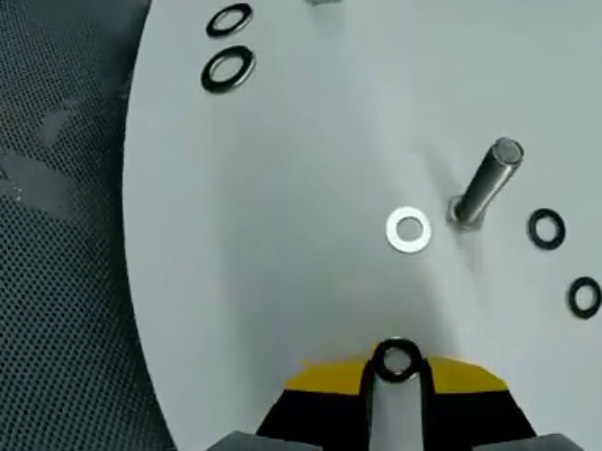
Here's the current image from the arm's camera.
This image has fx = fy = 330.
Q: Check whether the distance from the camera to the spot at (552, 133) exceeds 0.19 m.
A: no
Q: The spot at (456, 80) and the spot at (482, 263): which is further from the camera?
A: spot at (456, 80)
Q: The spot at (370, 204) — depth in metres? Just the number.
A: 0.142
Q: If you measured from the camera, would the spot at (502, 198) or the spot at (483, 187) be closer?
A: spot at (483, 187)
